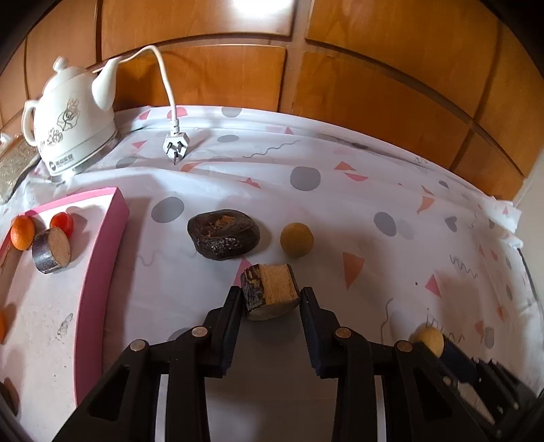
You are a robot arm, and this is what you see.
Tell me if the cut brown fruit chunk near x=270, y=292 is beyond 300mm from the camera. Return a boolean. False
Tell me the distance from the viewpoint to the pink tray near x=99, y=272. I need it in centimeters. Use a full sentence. The estimated depth of the pink tray near x=99, y=272 from the camera is 9.9cm.
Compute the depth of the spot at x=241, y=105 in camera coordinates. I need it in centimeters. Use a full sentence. The camera is separated from the spot at x=241, y=105 by 29.4cm.
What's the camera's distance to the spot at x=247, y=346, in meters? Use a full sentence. The spot at x=247, y=346 appears at a camera distance of 0.110m.
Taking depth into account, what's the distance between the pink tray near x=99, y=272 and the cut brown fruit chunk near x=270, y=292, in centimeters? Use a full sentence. The pink tray near x=99, y=272 and the cut brown fruit chunk near x=270, y=292 sit about 11.0cm from each other.
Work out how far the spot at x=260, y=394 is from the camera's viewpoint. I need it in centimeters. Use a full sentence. The depth of the spot at x=260, y=394 is 9.1cm.
